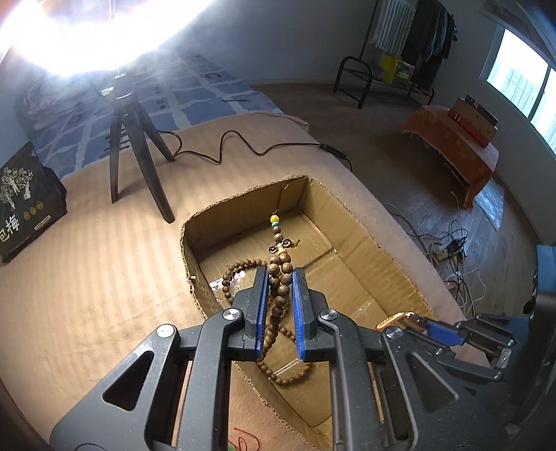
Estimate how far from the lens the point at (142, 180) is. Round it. 30 cm
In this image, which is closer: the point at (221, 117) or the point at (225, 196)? The point at (225, 196)
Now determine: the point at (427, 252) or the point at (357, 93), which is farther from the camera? The point at (357, 93)
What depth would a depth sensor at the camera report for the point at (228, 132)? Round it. 40 cm
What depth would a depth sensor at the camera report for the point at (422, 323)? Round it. 15 cm
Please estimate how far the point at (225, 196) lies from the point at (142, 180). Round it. 15 cm
